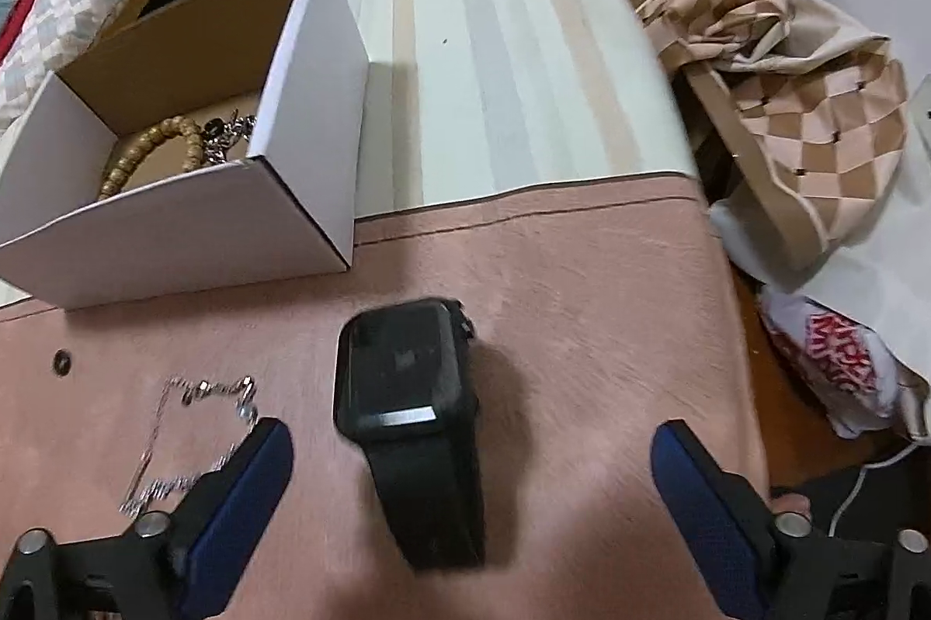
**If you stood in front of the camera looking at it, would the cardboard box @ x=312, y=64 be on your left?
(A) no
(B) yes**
(A)

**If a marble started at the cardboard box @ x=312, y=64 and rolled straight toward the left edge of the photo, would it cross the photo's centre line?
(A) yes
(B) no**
(B)

